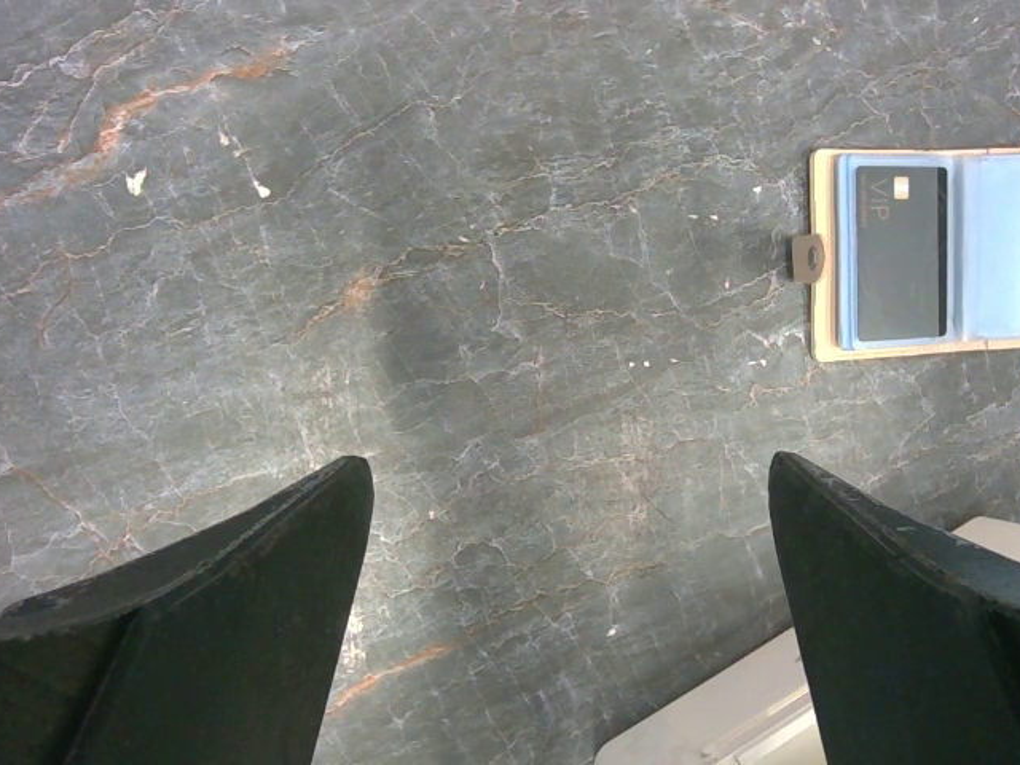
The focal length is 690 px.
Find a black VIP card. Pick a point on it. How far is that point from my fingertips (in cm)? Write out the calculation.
Where the fingertips would meet: pixel (567, 471), depth ≈ 14.9 cm
Black VIP card: pixel (901, 192), depth ≈ 34.2 cm
Ahead = object depth - fingertip depth = 34.2 - 14.9 = 19.3 cm
Right of the fingertips ≈ 16.4 cm
Down from the fingertips ≈ -11.5 cm
Distance = sqrt(ahead^2 + right^2 + down^2) = sqrt(19.3^2 + 16.4^2 + (-11.5)^2) = 27.8 cm
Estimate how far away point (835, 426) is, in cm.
35.5
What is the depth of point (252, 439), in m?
0.295
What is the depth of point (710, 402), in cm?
33.9
